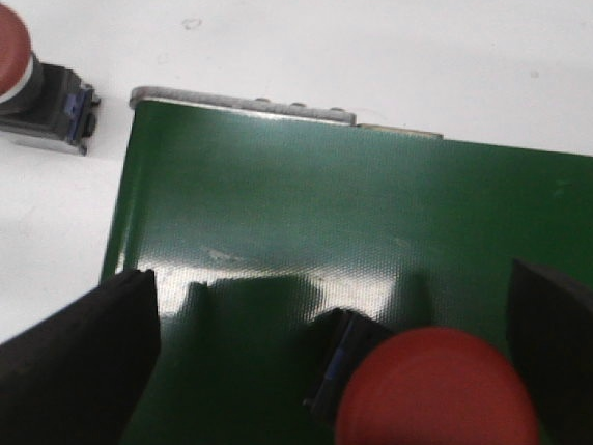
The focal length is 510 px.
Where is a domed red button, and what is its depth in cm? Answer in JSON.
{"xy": [433, 392], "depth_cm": 8.9}
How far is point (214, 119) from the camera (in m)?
0.179
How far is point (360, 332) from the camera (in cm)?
14.9
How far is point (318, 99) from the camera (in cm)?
26.0
